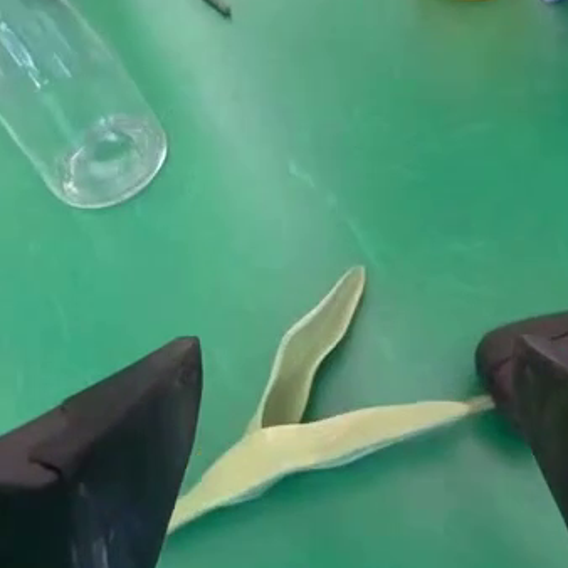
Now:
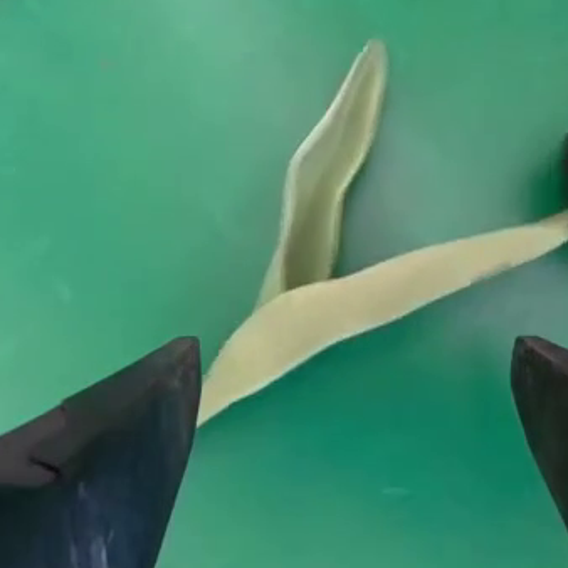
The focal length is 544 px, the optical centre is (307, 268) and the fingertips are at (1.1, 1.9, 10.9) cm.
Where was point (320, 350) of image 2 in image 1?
[286, 473]
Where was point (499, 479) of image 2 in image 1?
out of view
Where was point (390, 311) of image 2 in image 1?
[336, 450]
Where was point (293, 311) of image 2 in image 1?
[267, 442]
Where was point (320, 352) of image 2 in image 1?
[286, 475]
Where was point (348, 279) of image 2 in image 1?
[312, 424]
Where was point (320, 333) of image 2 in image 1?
[286, 460]
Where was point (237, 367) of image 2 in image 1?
[222, 477]
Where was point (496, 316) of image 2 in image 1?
[428, 475]
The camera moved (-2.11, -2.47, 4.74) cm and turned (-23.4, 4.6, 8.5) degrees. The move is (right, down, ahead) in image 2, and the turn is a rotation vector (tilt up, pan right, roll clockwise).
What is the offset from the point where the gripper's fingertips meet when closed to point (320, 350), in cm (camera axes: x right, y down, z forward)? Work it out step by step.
Same point in image 1: (286, 473)
Lens distortion: small
Without the rotation = (286, 473) rotated by (23.4, -4.6, -8.5) degrees = (257, 247)
Parallax in y = 247 − 350 = -103 px
Pixels from centre = 247 − 268 = -21 px
Depth = (focal length × move down − pixels from centre × move ahead) ÷ parallax = (544 × (-2.47) − (-21) × 4.74) ÷ (-103) = (-1343.68 − (-99.54)) ÷ (-103) = -1244.14 ÷ (-103) = 12.1 cm
Right of the camera = (x − centre x) × depth ÷ focal length = (320 − 307) × 12.1 ÷ 544 = 0.3 cm
Down from the camera = (y − centre y) × depth ÷ focal length = (350 − 268) × 12.1 ÷ 544 = 1.8 cm
From the fingertips = (right, down, depth) − fingertips = (0.3, 1.8, 12.1) − (1.1, 1.9, 10.9) = (-0.8, -0.1, 1.2) cm
Between the fingers? maybe
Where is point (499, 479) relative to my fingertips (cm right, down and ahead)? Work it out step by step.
Same point in image 1: out of view, so can't triangulate
Estimated depth ≈ 13.2 cm
Right of the camera = (x − centre x) × depth ÷ focal length = (499 − 307) × 13.2 ÷ 544 = 4.7 cm
Down from the camera = (y − centre y) × depth ÷ focal length = (479 − 268) × 13.2 ÷ 544 = 5.1 cm
From the fingertips = (right, down, depth) − fingertips = (4.7, 5.1, 13.2) − (1.1, 1.9, 10.9) = (3.6, 3.2, 2.3) cm
Between the fingers? no
